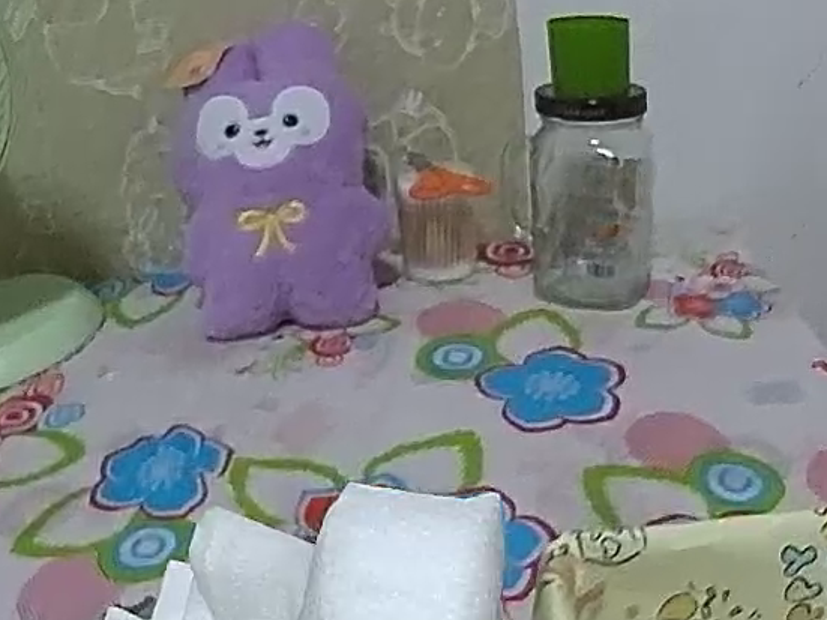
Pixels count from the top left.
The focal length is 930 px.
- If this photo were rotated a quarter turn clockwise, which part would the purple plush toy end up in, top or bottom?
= top
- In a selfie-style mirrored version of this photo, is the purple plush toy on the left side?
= no
